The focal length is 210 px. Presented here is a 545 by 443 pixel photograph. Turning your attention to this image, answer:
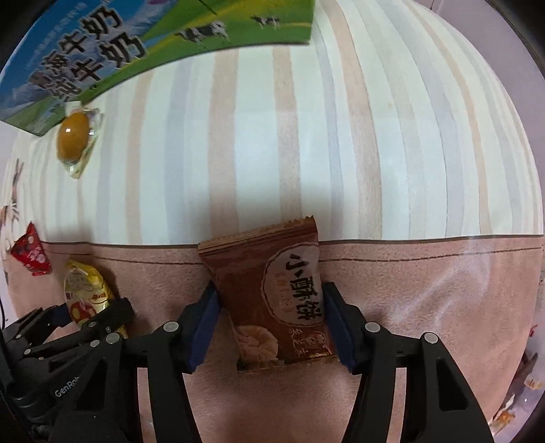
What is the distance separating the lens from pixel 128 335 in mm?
117

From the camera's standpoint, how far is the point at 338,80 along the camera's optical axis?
98 mm

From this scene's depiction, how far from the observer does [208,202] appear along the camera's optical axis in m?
0.108

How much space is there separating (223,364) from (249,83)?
0.587ft

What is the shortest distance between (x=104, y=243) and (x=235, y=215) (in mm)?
100

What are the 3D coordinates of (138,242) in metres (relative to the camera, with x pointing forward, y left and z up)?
(0.113, 0.082, -0.007)

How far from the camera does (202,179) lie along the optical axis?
0.350 feet

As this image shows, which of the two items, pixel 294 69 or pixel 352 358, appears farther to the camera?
pixel 294 69

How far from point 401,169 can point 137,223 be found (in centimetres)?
16.1

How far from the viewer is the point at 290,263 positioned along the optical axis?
0.095 meters

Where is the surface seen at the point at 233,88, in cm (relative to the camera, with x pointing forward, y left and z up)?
(10.0, 2.1, 8.1)

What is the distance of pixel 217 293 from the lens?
104mm

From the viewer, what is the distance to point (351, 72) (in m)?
0.097

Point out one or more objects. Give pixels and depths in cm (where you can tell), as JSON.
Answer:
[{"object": "yellow bag", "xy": [85, 296]}, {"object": "egg", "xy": [71, 139]}, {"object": "pink mat", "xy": [425, 290], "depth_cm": 10.5}, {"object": "brown biscuit packet", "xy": [272, 292], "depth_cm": 10.0}]

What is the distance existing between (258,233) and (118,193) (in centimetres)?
9.5

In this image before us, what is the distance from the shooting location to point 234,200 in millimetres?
108

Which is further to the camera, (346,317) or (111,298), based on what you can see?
(111,298)

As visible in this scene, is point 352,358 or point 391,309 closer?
point 352,358
